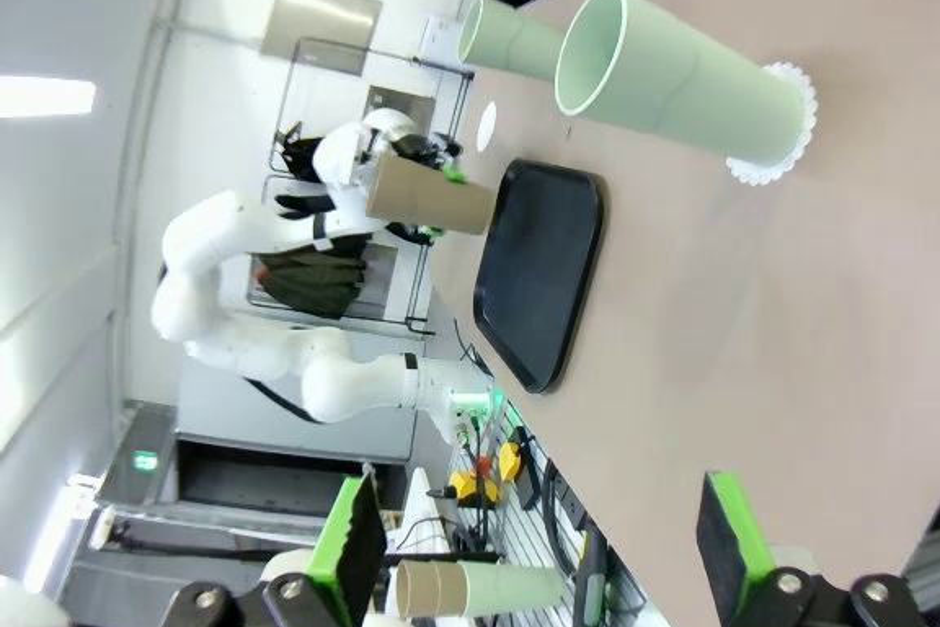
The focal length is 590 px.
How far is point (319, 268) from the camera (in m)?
4.234
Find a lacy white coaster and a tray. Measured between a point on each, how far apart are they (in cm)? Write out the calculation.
Lacy white coaster: pixel (753, 173), depth ≈ 41.4 cm
Tray: pixel (545, 229), depth ≈ 75.3 cm
Offset in the image plane ≈ 14.4 cm
Depth offset = 75.3 - 41.4 = 33.9 cm
Straight-line distance = √(offset in the image plane² + depth offset²) = √(14.4² + 33.9²) = 36.8 cm
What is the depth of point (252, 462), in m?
5.052
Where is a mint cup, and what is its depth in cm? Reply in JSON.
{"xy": [637, 67], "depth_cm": 30.8}
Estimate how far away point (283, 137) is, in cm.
400.2
